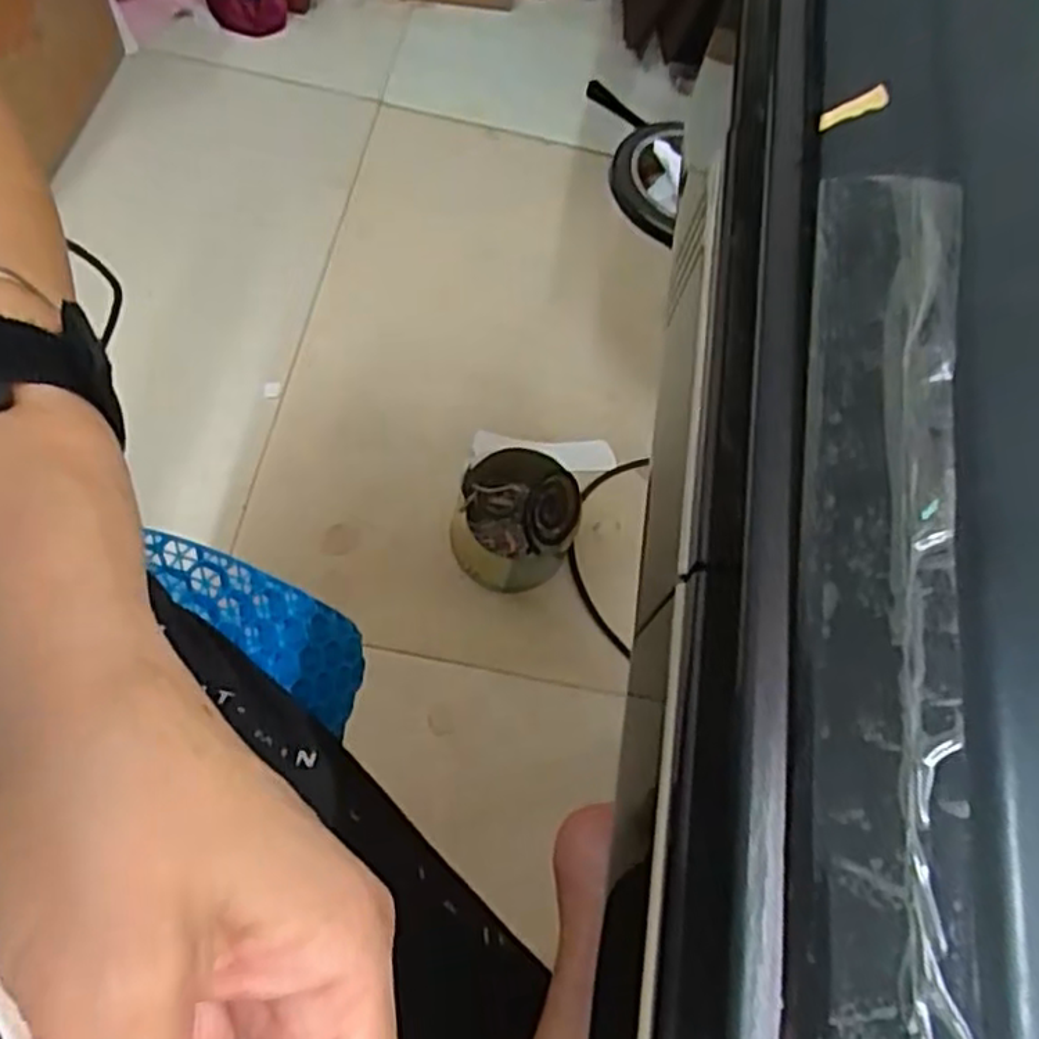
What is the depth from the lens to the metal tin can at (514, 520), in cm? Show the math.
Edge pixels: (514, 447), (514, 592)
True size across the view ≈ 15.6 cm
Apparent size = 592 - 447 = 145 px
Focal length ≈ 860 px
Depth = focal length * true size / apparent size = 860 * 15.6 / 145 = 92.5 cm
